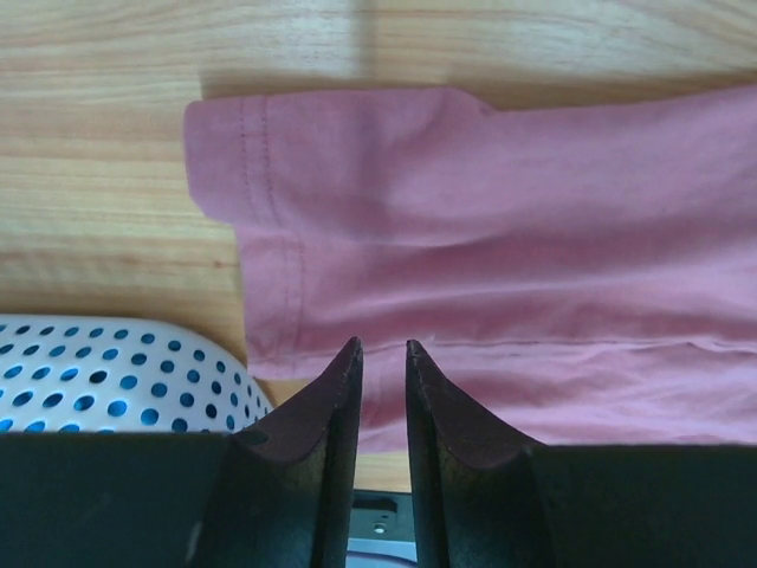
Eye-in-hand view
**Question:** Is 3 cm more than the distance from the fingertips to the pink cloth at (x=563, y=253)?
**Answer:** no

